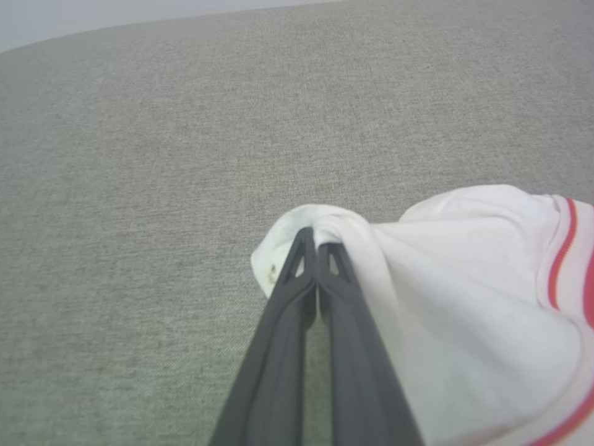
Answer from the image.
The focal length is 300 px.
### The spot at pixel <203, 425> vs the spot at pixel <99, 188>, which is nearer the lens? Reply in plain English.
The spot at pixel <203, 425> is nearer.

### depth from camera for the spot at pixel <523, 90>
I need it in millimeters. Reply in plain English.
It's roughly 180 mm from the lens.

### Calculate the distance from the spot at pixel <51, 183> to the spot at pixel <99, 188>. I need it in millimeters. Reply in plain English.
Close to 37 mm.

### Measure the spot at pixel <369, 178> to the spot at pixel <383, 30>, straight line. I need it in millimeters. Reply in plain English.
Straight line: 174 mm.

